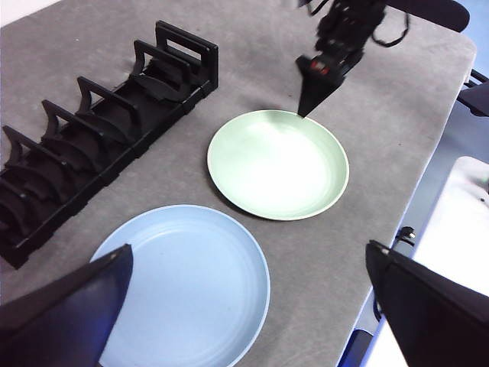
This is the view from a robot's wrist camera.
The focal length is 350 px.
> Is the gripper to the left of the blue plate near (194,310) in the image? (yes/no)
no
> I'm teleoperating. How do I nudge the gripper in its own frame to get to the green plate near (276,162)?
right 3.8 cm, down 7.8 cm, forward 37.6 cm
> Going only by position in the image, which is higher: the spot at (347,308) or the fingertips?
the fingertips
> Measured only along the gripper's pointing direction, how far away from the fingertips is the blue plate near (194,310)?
about 19.4 cm
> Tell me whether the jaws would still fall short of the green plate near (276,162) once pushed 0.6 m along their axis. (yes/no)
no
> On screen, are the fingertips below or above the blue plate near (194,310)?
above
